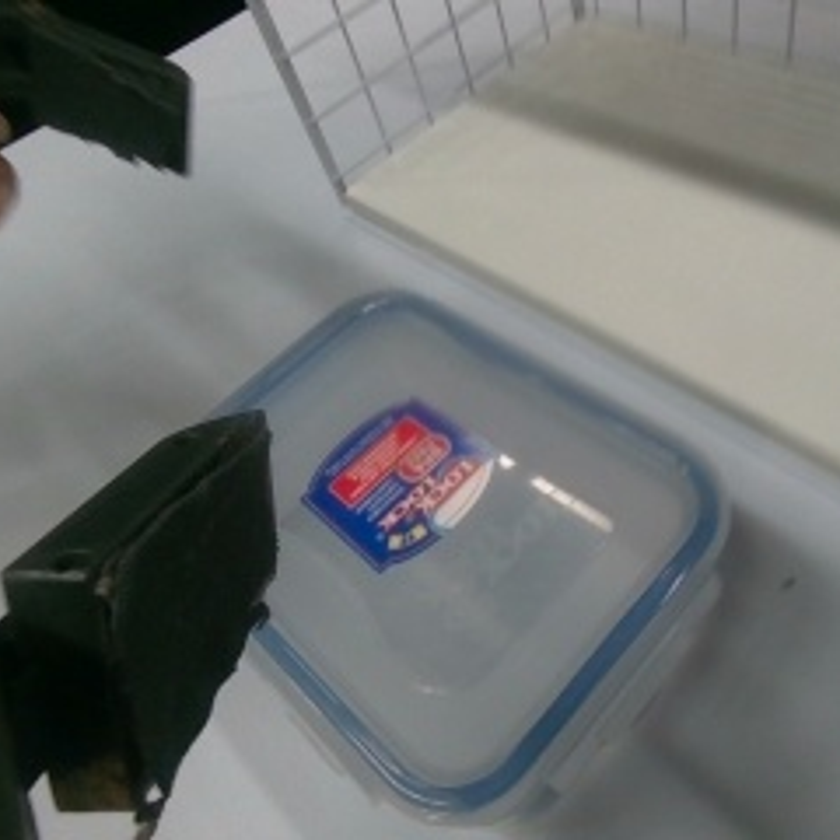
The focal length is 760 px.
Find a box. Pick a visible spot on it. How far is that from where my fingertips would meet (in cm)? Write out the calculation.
Where the fingertips would meet: at (565, 478), depth ≈ 11.2 cm
Box: at (484, 540), depth ≈ 15.9 cm
Ahead = object depth - fingertip depth = 15.9 - 11.2 = 4.7 cm
Right of the fingertips ≈ -1.3 cm
Down from the fingertips ≈ 1.7 cm
Distance = sqrt(ahead^2 + right^2 + down^2) = sqrt(4.7^2 + (-1.3)^2 + 1.7^2) = 5.2 cm
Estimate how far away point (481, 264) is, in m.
0.270
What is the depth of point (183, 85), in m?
0.180
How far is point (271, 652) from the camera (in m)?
0.156
